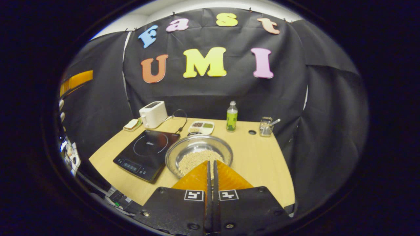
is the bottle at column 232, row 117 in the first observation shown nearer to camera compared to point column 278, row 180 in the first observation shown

No

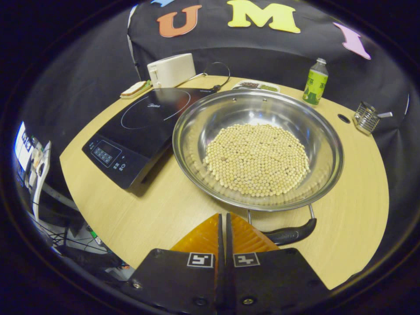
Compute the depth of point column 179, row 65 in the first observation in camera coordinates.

About 805 millimeters.

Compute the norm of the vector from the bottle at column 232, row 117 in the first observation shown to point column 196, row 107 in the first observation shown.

~440 millimeters

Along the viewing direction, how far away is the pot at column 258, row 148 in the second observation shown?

Looks like 252 millimeters.

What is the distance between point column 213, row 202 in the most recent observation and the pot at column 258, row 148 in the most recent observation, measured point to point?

I'd say 134 millimeters.

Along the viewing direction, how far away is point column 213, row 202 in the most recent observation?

205 millimeters or so.

